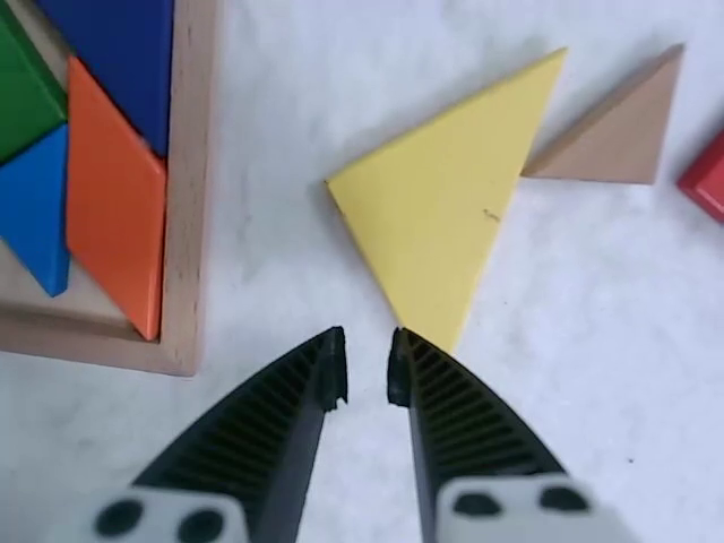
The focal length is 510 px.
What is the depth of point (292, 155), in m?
0.137
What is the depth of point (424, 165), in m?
0.131
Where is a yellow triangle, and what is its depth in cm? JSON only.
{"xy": [447, 215], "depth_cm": 13.5}
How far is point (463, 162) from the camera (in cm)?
13.1
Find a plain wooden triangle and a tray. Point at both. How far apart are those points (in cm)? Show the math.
Plain wooden triangle: at (622, 130), depth ≈ 12.7 cm
Tray: at (192, 170), depth ≈ 13.9 cm
Gap across the image ≈ 11.0 cm
Depth gap = 13.9 − 12.7 = 1.2 cm
Straight-line distance = √(gap across the image² + depth gap²) = √(11.0² + 1.2²) = 11.1 cm
